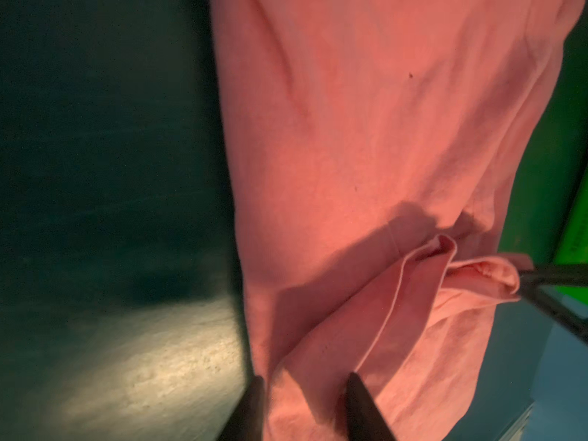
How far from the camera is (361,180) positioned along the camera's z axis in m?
0.111

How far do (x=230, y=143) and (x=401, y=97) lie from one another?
84mm

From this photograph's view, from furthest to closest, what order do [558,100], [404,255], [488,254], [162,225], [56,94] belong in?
[558,100], [488,254], [404,255], [162,225], [56,94]

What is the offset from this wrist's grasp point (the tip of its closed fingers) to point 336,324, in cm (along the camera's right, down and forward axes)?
(1.5, -1.1, 1.6)

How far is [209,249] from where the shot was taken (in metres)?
0.107

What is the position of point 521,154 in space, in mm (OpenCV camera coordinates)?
(171, -46, 179)

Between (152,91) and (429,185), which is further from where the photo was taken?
(429,185)

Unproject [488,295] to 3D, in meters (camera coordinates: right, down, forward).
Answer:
(0.127, 0.046, 0.153)

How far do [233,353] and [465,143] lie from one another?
16.9 cm

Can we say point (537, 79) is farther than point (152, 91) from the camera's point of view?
Yes

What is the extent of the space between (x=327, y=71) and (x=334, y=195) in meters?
0.043

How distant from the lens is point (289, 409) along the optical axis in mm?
116

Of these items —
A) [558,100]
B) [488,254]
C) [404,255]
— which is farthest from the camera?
[558,100]

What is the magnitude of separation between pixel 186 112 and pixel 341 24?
6.3 centimetres

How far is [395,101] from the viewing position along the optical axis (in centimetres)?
11.6

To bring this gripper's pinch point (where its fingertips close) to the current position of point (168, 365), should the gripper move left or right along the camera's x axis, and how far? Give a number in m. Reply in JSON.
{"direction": "left", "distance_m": 0.060}

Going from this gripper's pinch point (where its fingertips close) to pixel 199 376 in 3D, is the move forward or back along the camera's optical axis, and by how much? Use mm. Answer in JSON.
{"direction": "forward", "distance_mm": 27}

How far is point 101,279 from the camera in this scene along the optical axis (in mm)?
92

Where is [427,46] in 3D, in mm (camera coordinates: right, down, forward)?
(64, -76, 117)

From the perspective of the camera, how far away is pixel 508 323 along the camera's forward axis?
31.5 cm

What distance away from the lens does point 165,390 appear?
11.3 cm

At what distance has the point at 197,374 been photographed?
118mm

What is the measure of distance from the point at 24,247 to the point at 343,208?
4.34 inches

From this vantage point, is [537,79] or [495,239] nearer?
[537,79]

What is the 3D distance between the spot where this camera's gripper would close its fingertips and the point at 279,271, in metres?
0.038

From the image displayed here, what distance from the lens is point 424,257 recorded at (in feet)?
0.459

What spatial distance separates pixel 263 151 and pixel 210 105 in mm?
27
